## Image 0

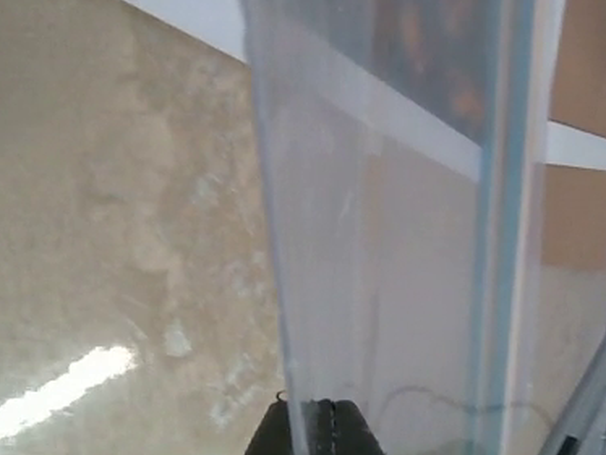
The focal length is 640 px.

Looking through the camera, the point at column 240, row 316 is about 7 inches away.
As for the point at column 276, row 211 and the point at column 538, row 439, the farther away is the point at column 538, row 439.
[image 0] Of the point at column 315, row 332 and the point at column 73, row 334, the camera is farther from the point at column 315, row 332.
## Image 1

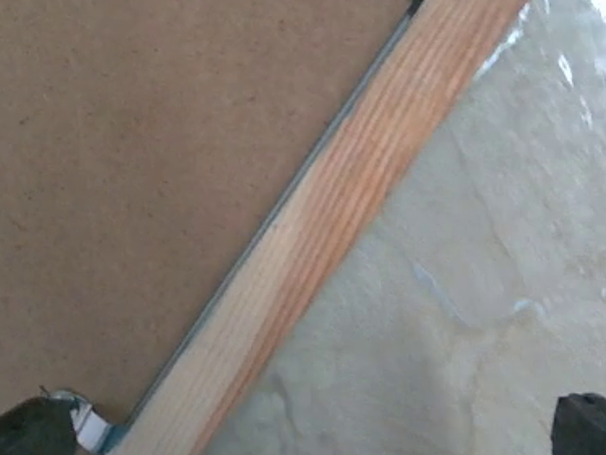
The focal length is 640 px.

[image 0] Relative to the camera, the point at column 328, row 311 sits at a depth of 9 inches.
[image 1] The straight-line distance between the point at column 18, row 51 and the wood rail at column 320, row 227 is 3 inches.
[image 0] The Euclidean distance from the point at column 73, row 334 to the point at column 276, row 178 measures 3 inches.
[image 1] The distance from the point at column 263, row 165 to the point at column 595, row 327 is 3 inches.
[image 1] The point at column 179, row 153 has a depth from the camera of 5 inches.
